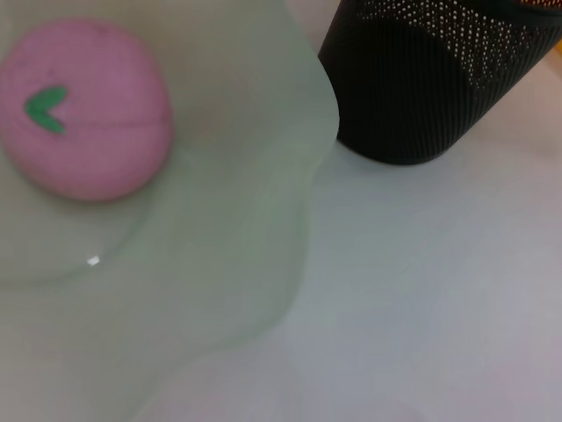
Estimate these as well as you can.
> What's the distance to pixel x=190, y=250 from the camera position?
218 millimeters
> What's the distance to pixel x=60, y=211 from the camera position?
210 millimeters
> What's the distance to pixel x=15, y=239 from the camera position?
204 millimeters
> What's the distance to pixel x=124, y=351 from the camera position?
199 millimeters
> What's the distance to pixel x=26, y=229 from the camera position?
206 millimeters
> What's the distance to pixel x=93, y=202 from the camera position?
214 millimeters
